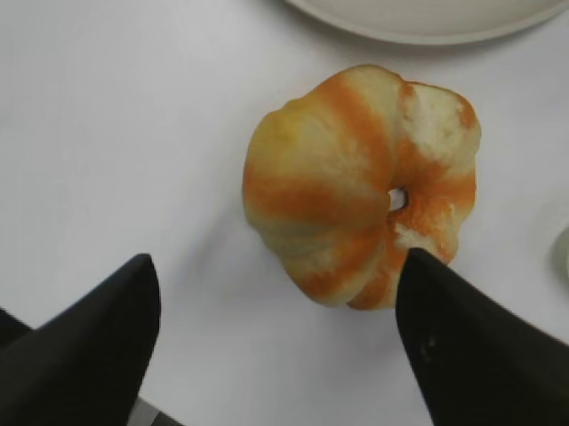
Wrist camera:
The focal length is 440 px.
Before the grasp: does the croissant fit within a 11 cm grip aperture?
Yep
How far from the camera would you say the croissant is, in cm? Use a full sentence.
Measured from the camera, the croissant is 13.2 cm away.
